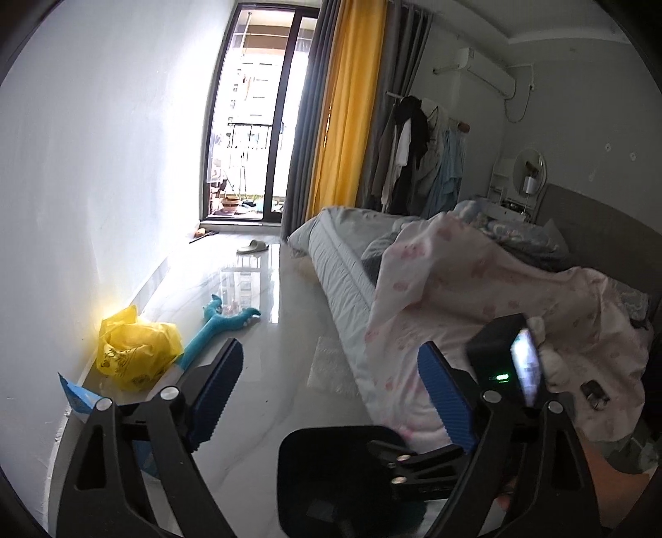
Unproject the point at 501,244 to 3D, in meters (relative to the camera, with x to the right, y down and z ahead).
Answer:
(0.433, -0.075, 0.535)

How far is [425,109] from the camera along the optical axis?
5.564 feet

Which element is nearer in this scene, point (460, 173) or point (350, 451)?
point (350, 451)

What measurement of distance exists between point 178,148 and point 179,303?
974 millimetres

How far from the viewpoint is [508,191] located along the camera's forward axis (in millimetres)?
2131

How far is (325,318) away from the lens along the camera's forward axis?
116.8 centimetres

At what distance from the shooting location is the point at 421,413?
1.174ft

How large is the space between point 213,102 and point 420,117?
1.709 meters

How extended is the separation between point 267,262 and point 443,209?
5.207 feet

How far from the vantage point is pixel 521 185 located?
6.549 ft

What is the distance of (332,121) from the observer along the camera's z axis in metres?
1.716

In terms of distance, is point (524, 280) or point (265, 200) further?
point (265, 200)

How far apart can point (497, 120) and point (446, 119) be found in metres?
0.978

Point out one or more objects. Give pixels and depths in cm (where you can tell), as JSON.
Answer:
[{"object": "bed", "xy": [475, 282], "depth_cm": 46.9}, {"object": "rack", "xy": [418, 152], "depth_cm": 178.6}, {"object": "glass balcony door", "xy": [252, 137]}, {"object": "air conditioner", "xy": [484, 70]}, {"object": "yellow curtain", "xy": [347, 116], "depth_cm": 172.9}, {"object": "glossy pale floor", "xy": [265, 331], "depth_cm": 102.0}]

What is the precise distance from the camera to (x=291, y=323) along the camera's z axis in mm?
1101

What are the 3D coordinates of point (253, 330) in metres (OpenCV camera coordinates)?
(-0.314, 0.232, 1.009)

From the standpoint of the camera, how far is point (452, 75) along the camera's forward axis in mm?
1785

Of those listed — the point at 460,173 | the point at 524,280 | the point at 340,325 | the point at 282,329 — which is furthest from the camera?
the point at 460,173
